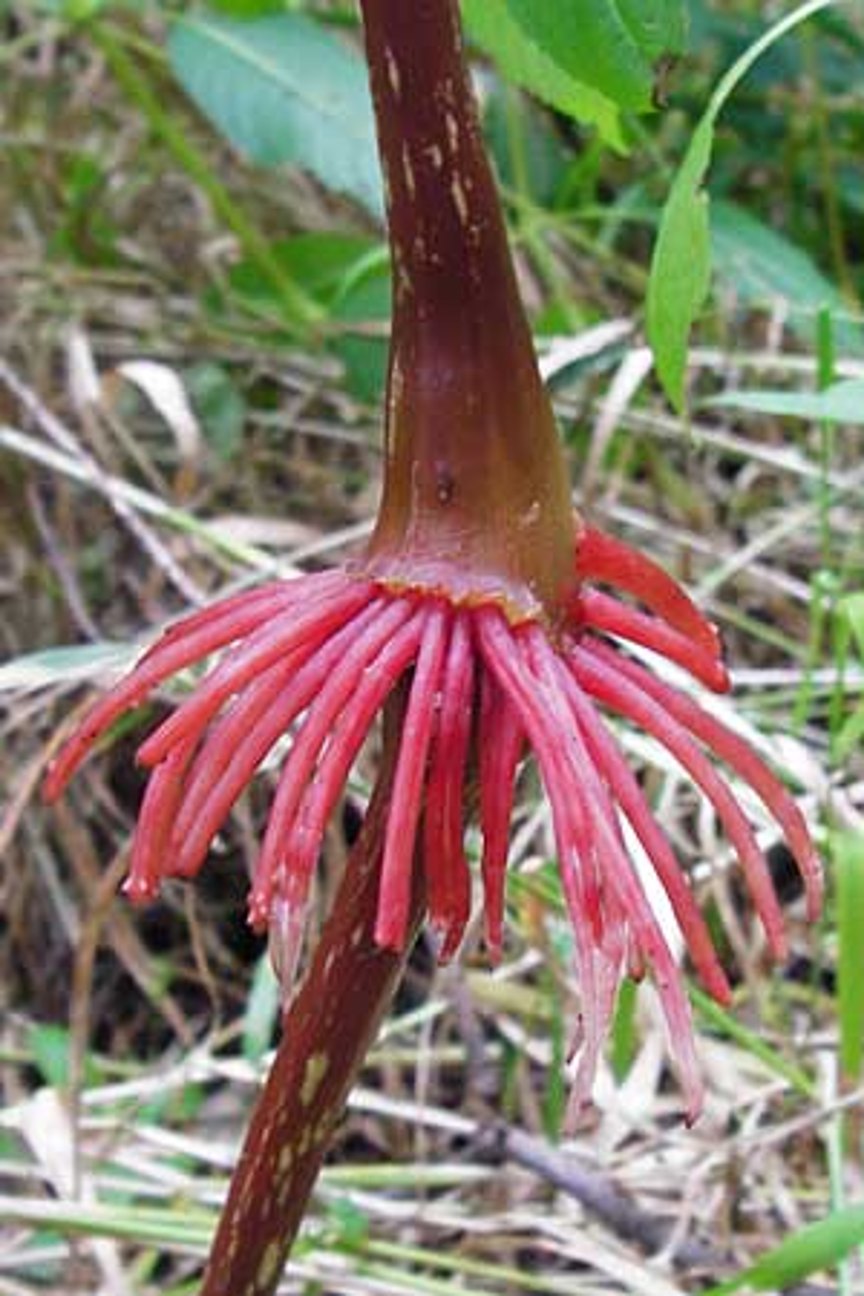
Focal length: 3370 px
Judging from the image, how far is the green leaf at pixel (681,266) from the spot at (453,416), in cm?
8.1

Measure the straight-line distance from the spot at (424,534) to the spot at (398,50). In cm, please.
8.7

I want to know how far the green leaf at pixel (681,266) is from the camera. In cm, please.
64.8

At what distance from the camera does the spot at (398,50) appear, in cm?
56.4

How far back from the lens is the spot at (424,534), in cm?
59.8

Find the depth of the spot at (496,701). In cm, please.
58.7

